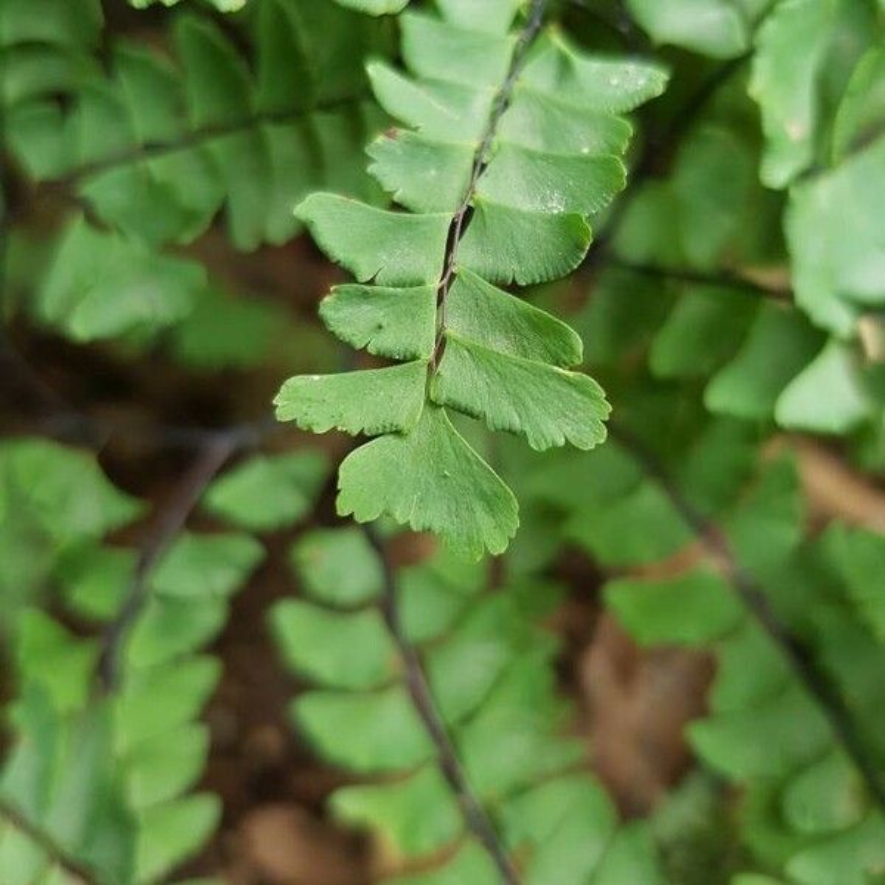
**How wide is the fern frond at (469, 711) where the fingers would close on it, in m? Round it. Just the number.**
0.03

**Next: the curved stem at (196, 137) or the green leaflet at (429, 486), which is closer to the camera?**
green leaflet

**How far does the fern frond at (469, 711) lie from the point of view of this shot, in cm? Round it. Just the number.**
19

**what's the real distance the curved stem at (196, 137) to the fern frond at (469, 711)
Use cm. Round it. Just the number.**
7

